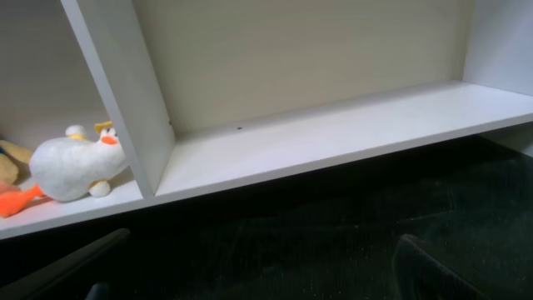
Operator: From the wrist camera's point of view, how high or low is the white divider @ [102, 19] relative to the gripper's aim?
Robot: up by 6.3 cm
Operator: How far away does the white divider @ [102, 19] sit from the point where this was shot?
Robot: approximately 27.1 cm
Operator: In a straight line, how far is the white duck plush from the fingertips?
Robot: approximately 30.1 cm
